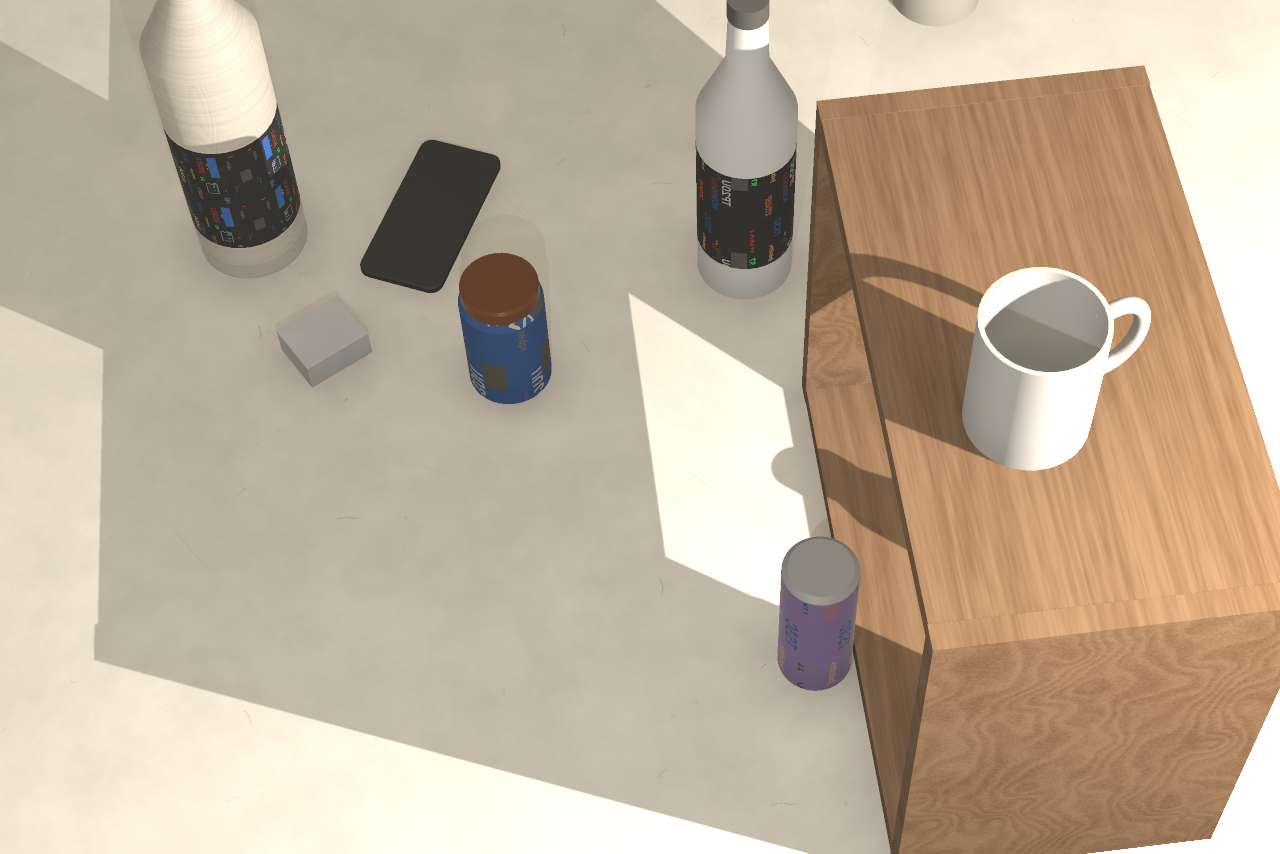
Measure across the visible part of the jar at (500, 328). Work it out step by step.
True size ~ 6.3 cm
Edges: (463, 334), (546, 322)
Apparent size = sqrt((546 - 463)**2 + (334 - 322)**2) = 84 px
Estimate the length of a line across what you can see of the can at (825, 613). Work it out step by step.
True size ~ 5.1 cm
Edges: (779, 611), (855, 615)
Apparent size = sqrt((855 - 779)**2 + (615 - 611)**2) = 76 px
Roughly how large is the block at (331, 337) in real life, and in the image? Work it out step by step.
True size ~ 6.0 cm
Edges: (291, 361), (357, 322)
Apparent size = sqrt((357 - 291)**2 + (361 - 322)**2) = 77 px
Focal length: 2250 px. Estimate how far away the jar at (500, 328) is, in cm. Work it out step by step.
Distance = focal length * true size / apparent size = 2250 * 6.3 / 84 = 168.8 cm
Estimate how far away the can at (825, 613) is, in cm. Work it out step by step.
Distance = focal length * true size / apparent size = 2250 * 5.1 / 76 = 151.0 cm
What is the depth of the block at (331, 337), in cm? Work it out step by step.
Distance = focal length * true size / apparent size = 2250 * 6.0 / 77 = 175.3 cm
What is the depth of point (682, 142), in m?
1.884
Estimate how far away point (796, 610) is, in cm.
150.8
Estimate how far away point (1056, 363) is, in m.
1.335
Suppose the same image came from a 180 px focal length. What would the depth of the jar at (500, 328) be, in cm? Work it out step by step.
Distance = focal length * true size / apparent size = 180 * 6.3 / 84 = 13.5 cm
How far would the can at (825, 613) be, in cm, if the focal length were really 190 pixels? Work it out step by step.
Distance = focal length * true size / apparent size = 190 * 5.1 / 76 = 12.7 cm
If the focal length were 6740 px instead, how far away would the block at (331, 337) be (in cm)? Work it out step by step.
Distance = focal length * true size / apparent size = 6740 * 6.0 / 77 = 525.2 cm
